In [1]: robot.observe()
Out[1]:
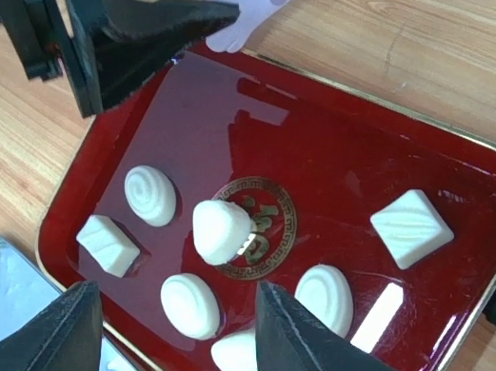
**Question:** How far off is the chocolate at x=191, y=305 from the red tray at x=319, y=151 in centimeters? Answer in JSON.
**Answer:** {"value_cm": 10.2}

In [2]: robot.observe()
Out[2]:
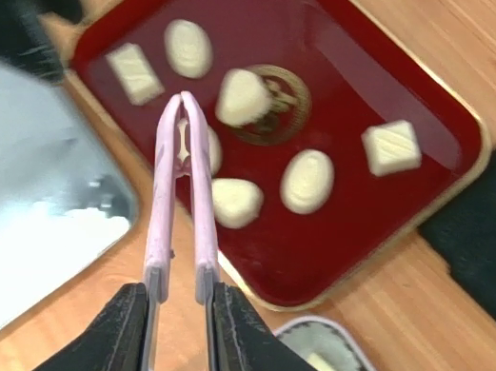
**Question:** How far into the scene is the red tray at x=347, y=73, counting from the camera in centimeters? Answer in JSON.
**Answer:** {"value_cm": 38.8}

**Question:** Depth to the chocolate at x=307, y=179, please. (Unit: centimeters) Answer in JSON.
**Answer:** {"value_cm": 36.3}

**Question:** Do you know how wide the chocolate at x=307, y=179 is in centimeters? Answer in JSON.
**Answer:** {"value_cm": 3.0}

